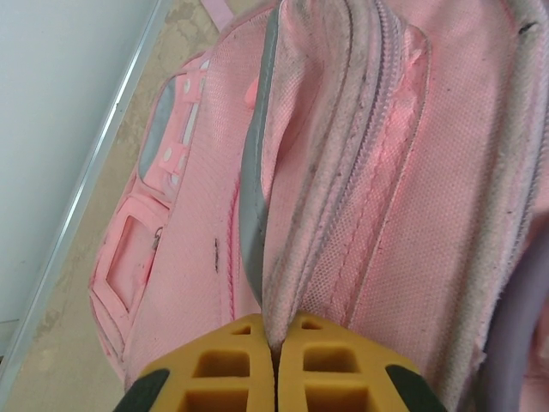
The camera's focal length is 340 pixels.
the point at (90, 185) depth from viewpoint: 47 cm
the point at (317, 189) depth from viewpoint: 8 cm
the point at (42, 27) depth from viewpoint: 41 cm
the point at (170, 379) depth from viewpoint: 6 cm
